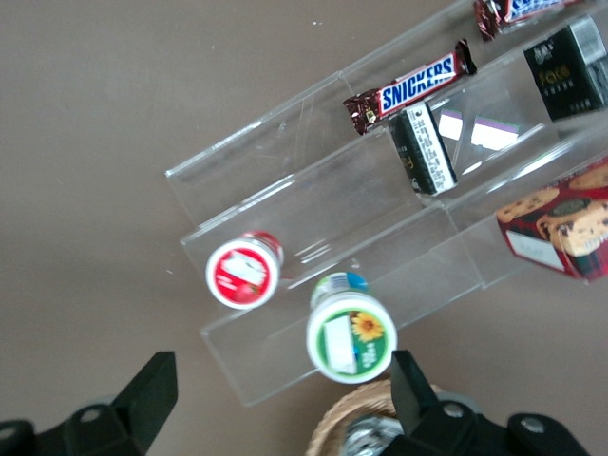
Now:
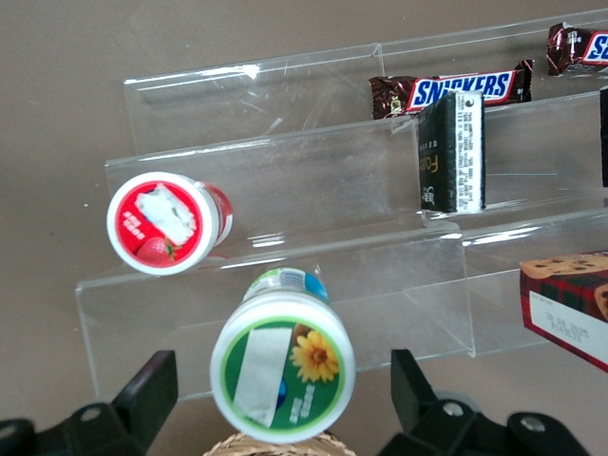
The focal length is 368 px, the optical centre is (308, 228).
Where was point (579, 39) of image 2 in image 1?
[498, 7]
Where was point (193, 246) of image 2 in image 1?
[268, 282]
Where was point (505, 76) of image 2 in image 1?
[448, 60]
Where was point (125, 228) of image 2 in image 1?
[223, 286]
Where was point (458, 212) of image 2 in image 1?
[438, 192]
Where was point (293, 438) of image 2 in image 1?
[370, 376]
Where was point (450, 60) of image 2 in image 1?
[401, 60]
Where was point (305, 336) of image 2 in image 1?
[356, 316]
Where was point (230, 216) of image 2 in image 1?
[279, 248]
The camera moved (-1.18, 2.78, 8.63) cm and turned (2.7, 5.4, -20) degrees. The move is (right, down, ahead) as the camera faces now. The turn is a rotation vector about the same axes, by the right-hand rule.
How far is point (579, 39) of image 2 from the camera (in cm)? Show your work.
Match in image 1: (498, 7)
Lens distortion: small
With the camera's turn undone = (498, 7) rotated by (-2.7, -5.4, 20) degrees = (509, 106)
Shift in x = 509 − 579 = -70 px
Pixels from centre = 509 − 308 = 201 px
Depth = (focal length × move right − pixels from centre × move ahead) / shift = (368 × (-1.18) − 201 × 8.63) / (-70) = (-434.24 − 1734.63) / (-70) = -2168.87 / (-70) = 31.0 cm
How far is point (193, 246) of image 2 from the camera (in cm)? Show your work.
Match in image 1: (268, 282)
Lens distortion: small
With the camera's turn undone = (268, 282) rotated by (-2.7, -5.4, 20) degrees = (213, 277)
Shift in y = 277 − 246 = 31 px
Pixels from centre = 277 − 228 = 49 px
Depth = (focal length × move down − pixels from centre × move ahead) / shift = (368 × 2.78 − 49 × 8.63) / 31 = (1023.04 − 422.87) / 31 = 600.17 / 31 = 19.4 cm
